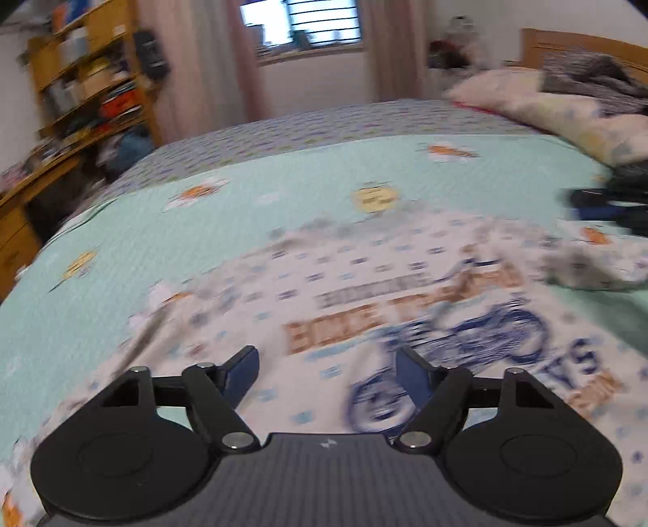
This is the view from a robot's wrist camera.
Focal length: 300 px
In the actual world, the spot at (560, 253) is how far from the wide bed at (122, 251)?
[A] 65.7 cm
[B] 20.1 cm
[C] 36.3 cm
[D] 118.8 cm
[A] 65.7 cm
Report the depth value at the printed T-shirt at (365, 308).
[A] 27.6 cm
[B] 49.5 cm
[A] 27.6 cm
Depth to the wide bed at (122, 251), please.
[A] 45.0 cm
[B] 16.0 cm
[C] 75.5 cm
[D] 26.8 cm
[A] 45.0 cm
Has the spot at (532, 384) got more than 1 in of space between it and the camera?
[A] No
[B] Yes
[B] Yes
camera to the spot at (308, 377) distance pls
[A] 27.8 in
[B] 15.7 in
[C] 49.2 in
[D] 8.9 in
[D] 8.9 in
